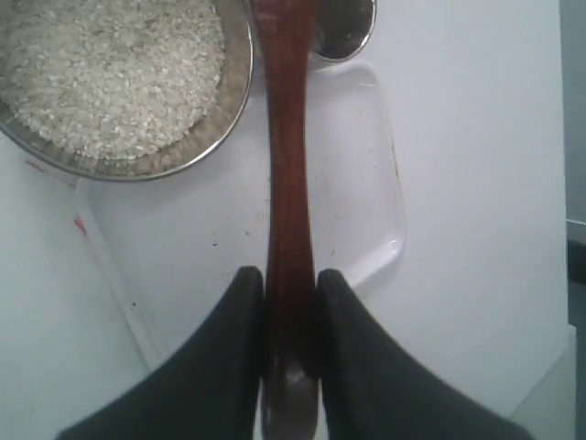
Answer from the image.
Query: Between the spot at pixel column 544, row 337 and the spot at pixel column 225, row 155, which is further from where the shot was taken?
Result: The spot at pixel column 544, row 337.
Query: camera to the spot at pixel column 523, row 285 distance pls
Result: Roughly 24.3 inches.
Query: Is the spot at pixel column 456, row 114 further away from the camera than the spot at pixel column 208, row 160?
Result: Yes.
Query: Along the viewing direction, how far away is the spot at pixel column 301, row 327?
Result: Roughly 4.1 inches.
Query: How far off is the spot at pixel column 332, row 235 from whoever took this picture?
Result: Roughly 16.0 inches.
